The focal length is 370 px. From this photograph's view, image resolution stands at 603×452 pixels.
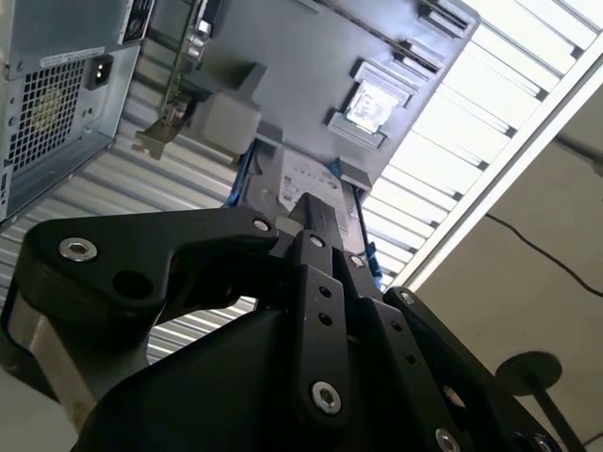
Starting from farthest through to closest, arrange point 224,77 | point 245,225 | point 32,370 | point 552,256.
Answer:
point 552,256 → point 224,77 → point 245,225 → point 32,370

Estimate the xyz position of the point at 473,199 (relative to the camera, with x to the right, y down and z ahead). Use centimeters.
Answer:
(18.5, -2.8, 39.8)

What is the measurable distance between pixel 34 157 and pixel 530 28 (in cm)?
40.2

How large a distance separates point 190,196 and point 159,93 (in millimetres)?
107

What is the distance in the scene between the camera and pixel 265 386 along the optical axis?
0.222 feet

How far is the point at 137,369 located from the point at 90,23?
0.749 feet

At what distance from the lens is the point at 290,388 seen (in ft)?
0.20

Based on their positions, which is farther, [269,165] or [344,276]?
[269,165]

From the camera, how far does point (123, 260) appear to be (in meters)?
0.07

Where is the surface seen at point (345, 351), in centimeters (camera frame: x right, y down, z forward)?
(0.9, 2.6, 7.5)

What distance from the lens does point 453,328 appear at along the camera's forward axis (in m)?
1.63

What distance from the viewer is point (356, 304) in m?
0.10

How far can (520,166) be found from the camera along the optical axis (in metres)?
0.38

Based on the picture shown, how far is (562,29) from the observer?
1.028ft

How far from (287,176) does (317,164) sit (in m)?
0.06

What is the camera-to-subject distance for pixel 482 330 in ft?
5.38

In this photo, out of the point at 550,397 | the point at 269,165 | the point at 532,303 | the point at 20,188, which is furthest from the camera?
the point at 550,397

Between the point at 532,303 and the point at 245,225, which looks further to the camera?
the point at 532,303

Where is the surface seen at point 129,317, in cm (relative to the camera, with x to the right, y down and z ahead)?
(-3.0, 1.6, 6.4)

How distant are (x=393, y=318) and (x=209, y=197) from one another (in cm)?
32.9

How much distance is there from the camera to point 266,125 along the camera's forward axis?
13.37 inches

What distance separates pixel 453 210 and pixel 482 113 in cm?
10.5

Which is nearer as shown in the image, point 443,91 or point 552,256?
point 443,91
